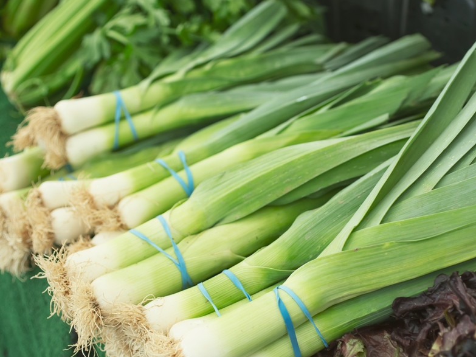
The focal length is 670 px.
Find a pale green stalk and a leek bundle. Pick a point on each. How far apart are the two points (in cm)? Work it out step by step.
Pale green stalk: pixel (276, 113), depth ~ 65.7 cm
Leek bundle: pixel (170, 86), depth ~ 69.4 cm
Gap in the image plane ~ 11.6 cm
Depth gap = 69.4 - 65.7 = 3.7 cm
Distance = sqrt(gap in the image plane**2 + depth gap**2) = sqrt(11.6**2 + 3.7**2) = 12.2 cm
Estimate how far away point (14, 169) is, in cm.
65.9
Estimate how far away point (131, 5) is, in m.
0.752
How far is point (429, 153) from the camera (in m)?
0.548
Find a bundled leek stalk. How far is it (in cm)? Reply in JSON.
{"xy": [270, 120], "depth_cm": 65.7}
